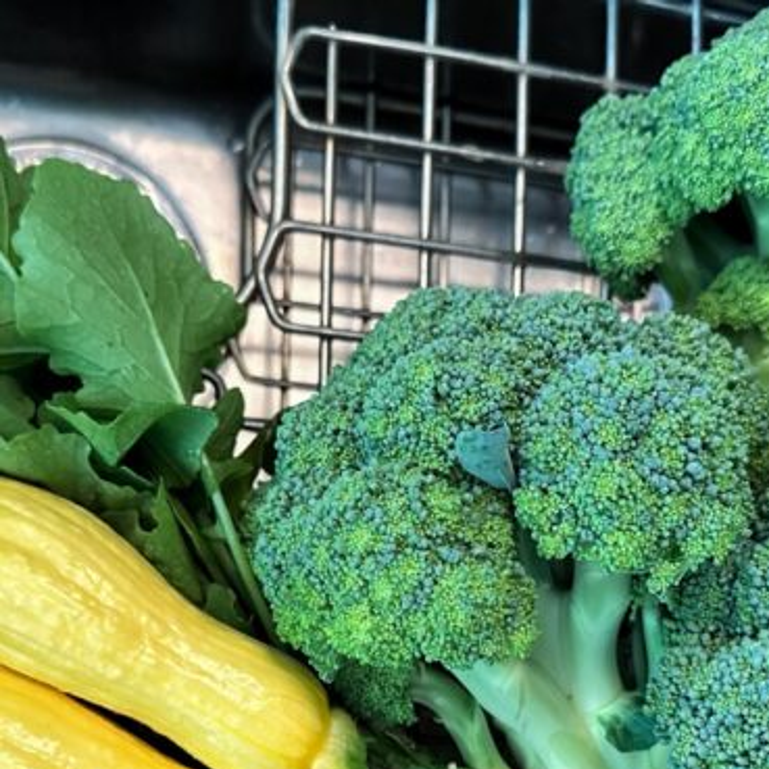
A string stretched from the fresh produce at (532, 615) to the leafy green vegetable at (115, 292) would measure 6 inches.
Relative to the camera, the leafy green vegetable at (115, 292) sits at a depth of 20 inches.
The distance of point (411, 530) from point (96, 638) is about 3 inches.
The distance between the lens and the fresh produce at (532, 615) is 19 inches.
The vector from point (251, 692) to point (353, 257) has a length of 7 inches.
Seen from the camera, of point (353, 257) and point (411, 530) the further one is point (353, 257).
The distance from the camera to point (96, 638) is 19 inches.
